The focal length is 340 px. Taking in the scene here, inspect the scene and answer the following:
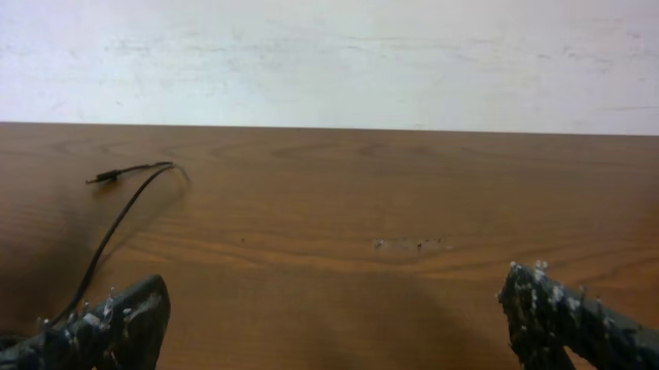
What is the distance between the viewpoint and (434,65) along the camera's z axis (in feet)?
1.748

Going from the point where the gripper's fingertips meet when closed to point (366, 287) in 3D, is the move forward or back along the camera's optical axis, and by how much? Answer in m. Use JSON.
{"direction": "forward", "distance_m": 0.207}

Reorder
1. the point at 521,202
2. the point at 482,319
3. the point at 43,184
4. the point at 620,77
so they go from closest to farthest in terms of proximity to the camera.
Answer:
the point at 482,319, the point at 521,202, the point at 43,184, the point at 620,77

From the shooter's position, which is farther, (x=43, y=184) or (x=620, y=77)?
(x=620, y=77)

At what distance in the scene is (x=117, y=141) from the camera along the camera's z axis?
0.575 metres

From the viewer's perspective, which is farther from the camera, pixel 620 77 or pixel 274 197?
pixel 620 77

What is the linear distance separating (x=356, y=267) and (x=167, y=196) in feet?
0.872

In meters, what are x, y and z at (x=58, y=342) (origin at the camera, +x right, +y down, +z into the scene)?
(-0.049, 0.029, 0.060)

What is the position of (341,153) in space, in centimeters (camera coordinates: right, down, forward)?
(2.3, -4.7, 52.2)

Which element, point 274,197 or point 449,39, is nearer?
point 274,197

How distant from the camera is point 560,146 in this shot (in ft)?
1.732

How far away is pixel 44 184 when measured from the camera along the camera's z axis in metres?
0.463

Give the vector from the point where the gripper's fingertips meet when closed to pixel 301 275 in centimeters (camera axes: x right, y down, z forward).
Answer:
(-2.4, 5.2, 22.0)

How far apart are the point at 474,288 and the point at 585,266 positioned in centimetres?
11.7

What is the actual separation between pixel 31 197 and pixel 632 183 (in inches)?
31.12

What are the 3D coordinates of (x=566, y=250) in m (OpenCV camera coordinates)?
(0.243, 0.067, 0.334)

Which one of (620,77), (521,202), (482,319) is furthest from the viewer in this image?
(620,77)

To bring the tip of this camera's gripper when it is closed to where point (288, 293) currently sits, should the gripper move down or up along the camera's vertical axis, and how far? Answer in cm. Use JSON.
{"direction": "down", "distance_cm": 6.3}

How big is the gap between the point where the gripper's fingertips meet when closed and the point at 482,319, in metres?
0.231

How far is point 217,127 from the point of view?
2.018 feet

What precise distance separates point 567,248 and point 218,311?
34.4 cm

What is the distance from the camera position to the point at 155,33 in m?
0.550

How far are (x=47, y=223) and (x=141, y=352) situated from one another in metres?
0.416

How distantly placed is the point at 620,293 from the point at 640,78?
0.412m

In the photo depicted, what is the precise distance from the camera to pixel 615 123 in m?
0.551

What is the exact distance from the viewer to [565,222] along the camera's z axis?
37.1 cm

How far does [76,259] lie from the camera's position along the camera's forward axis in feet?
1.109
